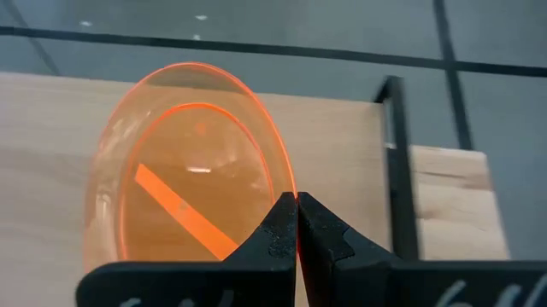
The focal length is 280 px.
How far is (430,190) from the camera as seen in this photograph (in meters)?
0.357

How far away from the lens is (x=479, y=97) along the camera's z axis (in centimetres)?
143.1

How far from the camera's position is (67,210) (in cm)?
20.4

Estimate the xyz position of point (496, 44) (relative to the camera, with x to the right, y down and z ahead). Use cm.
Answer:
(130.3, -64.4, 158.9)

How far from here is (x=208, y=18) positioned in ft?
5.627

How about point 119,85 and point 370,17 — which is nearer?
point 119,85

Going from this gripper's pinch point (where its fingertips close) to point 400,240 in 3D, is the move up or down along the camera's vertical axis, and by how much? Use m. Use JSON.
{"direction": "down", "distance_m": 0.032}

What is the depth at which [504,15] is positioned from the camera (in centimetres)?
169.6

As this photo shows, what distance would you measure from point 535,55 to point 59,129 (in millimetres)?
2185

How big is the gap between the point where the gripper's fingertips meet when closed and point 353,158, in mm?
124

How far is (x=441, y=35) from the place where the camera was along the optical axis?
64.29 inches

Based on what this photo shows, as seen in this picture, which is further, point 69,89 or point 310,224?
point 69,89

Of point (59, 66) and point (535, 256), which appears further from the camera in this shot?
point (59, 66)

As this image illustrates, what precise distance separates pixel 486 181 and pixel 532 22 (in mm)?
2016

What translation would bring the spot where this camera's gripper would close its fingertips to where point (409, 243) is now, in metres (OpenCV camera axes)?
(0.070, 0.033, 0.051)

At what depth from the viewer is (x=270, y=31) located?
166.1 cm

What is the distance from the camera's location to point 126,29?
168.3cm

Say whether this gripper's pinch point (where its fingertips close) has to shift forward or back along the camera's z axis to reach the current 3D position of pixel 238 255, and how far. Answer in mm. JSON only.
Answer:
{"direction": "back", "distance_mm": 49}

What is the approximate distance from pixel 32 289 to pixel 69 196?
6.4 cm

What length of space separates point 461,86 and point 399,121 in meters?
1.609

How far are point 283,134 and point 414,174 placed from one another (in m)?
0.231

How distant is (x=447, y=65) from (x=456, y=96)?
0.716ft

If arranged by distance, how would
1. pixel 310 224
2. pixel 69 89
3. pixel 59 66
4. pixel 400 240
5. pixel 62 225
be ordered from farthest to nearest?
pixel 59 66, pixel 69 89, pixel 62 225, pixel 400 240, pixel 310 224

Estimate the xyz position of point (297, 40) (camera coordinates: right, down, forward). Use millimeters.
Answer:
(157, -679, 1626)

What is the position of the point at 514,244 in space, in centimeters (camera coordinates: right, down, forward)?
(96.5, 35.3, 109.1)

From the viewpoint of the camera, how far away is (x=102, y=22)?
5.623 feet

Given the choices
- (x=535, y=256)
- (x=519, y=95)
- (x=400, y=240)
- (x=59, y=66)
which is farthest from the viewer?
(x=59, y=66)
